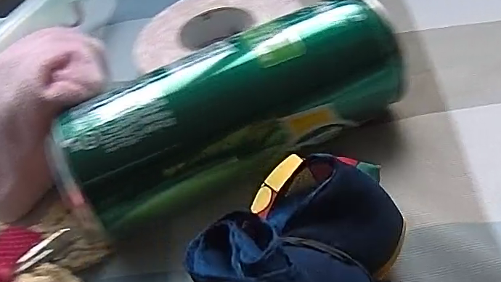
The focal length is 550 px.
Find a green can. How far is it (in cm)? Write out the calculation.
Pixel: (220, 115)
Opposite edges: (62, 190), (396, 37)
Span in pixels = √((396 − 62)² + (190 − 37)²) = 367 px
Actual span ≈ 14.0 cm
Depth = focal length × actual span / span in pixels = 550 × 14.0 / 367 = 21.0 cm
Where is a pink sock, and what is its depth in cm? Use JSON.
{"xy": [46, 73], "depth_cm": 19.7}
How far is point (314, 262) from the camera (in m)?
0.129
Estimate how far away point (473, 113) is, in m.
0.233
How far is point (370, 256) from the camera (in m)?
0.148
